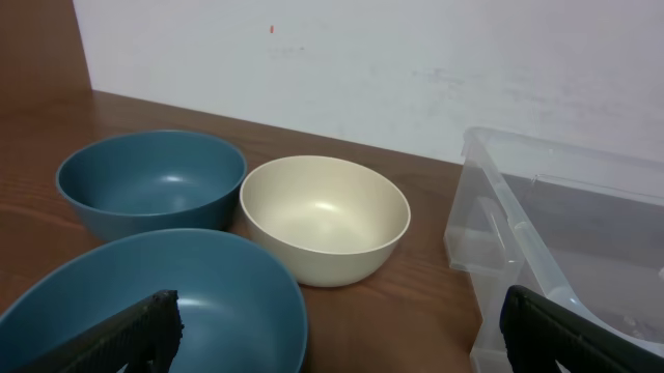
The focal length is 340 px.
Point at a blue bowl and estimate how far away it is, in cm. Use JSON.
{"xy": [241, 304], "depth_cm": 26.5}
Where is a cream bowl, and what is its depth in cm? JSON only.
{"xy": [326, 210], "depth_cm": 41.3}
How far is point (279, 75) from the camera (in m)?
0.572
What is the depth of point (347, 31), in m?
0.514
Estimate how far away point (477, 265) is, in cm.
33.4
